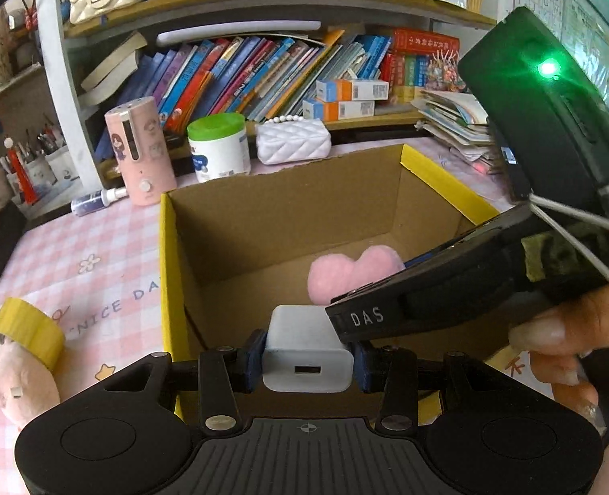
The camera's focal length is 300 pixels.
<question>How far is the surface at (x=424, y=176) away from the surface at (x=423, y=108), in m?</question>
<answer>0.41 metres</answer>
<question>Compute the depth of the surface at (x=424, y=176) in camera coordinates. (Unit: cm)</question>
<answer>Estimated at 26 centimetres.</answer>
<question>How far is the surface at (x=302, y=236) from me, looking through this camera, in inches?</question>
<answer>12 inches, roughly.</answer>
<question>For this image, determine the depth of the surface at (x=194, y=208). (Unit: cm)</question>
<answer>Estimated at 24 centimetres.</answer>
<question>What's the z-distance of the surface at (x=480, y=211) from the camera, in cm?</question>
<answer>About 20 centimetres.</answer>
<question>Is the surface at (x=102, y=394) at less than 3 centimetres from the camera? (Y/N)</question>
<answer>N.</answer>
